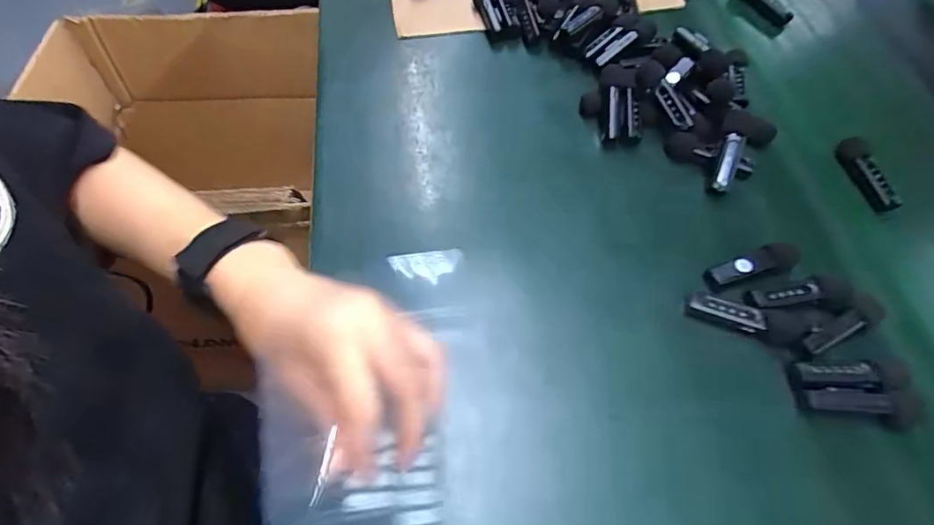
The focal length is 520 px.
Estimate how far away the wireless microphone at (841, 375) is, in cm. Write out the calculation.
Edges: (787, 374), (908, 374)
Physical span parallel to the image plane ≈ 7.4 cm
Span in the image = 908 - 787 = 121 px
Distance from the camera = focal length * physical span / span in the image = 520 * 7.4 / 121 = 31.8 cm
